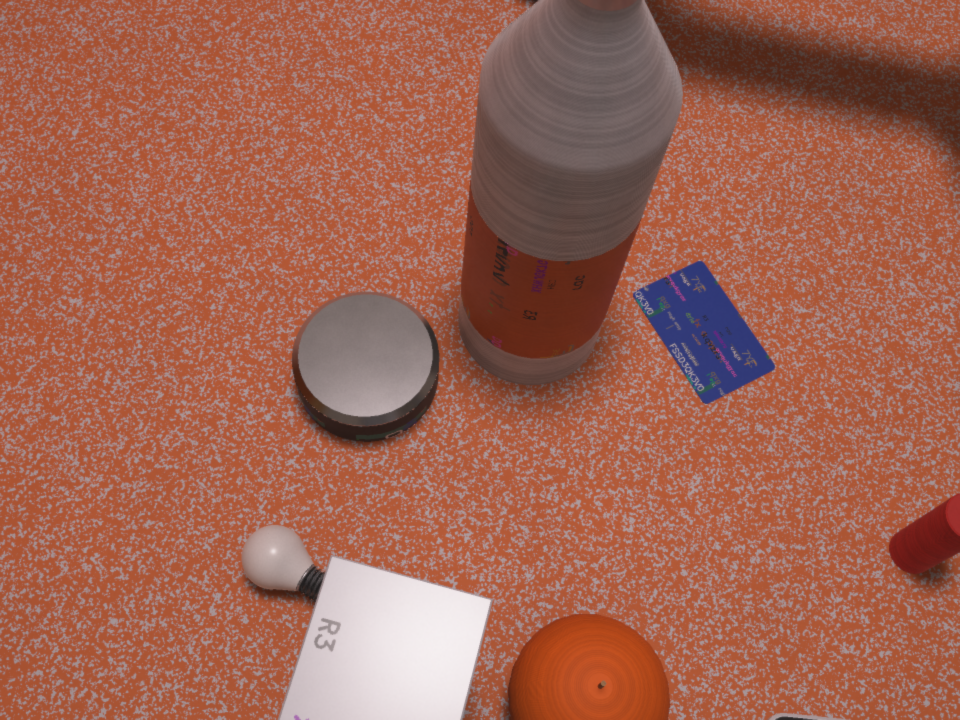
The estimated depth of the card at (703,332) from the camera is 690 mm.
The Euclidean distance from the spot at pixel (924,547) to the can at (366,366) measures 324 mm.
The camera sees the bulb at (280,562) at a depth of 584 mm.
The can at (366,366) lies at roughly 630 mm from the camera.
